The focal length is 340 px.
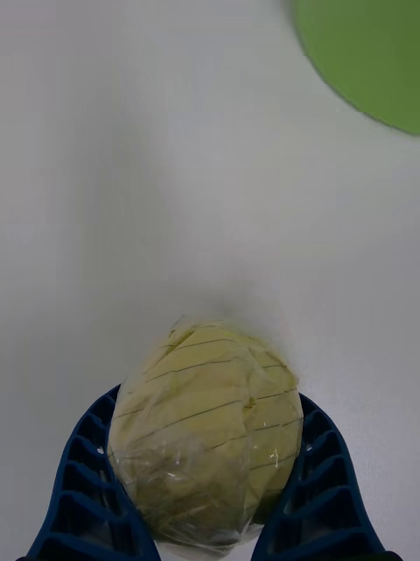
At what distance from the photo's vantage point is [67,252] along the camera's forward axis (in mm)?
167

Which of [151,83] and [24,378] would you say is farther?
[151,83]

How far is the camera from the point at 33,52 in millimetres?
183

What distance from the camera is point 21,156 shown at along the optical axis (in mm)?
175

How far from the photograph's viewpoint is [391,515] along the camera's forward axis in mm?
141

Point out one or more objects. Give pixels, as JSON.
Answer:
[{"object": "trash", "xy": [205, 429]}]

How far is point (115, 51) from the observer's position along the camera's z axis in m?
0.18

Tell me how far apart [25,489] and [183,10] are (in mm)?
246

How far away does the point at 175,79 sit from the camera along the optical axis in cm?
17.8

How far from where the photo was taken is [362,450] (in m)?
0.14

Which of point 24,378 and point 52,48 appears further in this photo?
point 52,48

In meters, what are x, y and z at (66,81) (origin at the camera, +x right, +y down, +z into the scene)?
(-0.076, -0.106, 0.180)

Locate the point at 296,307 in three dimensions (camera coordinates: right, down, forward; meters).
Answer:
(0.040, 0.011, 0.158)

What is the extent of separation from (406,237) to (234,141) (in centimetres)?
9.5

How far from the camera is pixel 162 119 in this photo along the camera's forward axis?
0.17 meters

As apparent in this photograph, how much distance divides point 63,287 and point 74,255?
1.7 cm

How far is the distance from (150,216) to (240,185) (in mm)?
46
